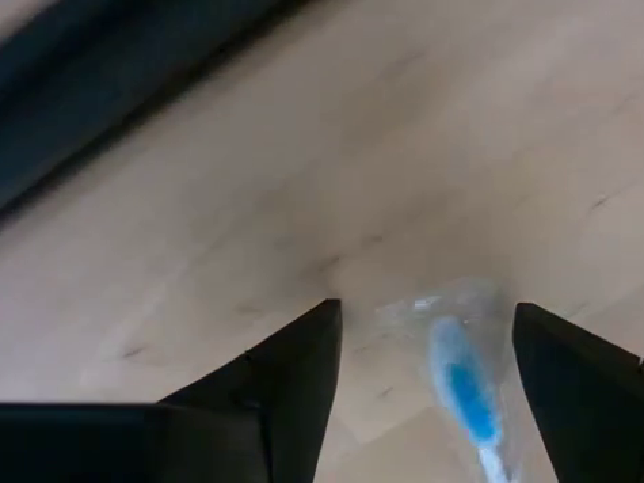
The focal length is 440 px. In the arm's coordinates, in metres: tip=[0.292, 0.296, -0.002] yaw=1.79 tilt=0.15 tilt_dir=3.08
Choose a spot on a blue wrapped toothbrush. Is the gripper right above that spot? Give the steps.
Blue wrapped toothbrush: pixel (464, 381)
Where the gripper would land: (426, 316)
Gap right in the picture ≈ 0.011 m
Gap up in the picture ≈ -0.019 m
Picture right, in the arm's axes = (cos(yaw), sin(yaw)) = (cos(1.79), sin(1.79)) = (-0.217, 0.976)
Picture up, in the arm's axes = (-sin(yaw), cos(yaw)) = (-0.976, -0.217)
Move = gap right * picture right + gap up * picture up = 0.011 * (-0.217, 0.976) + (-0.019) * (-0.976, -0.217) = (0.016, 0.015) m
Target = tip + move = (0.292, 0.296) + (0.016, 0.015) = (0.308, 0.311) m
Distance to move = sqrt(0.016^2 + 0.015^2) = 0.022 m
Lined up (within 0.02 m)? 0.022 >= 0.02, so no
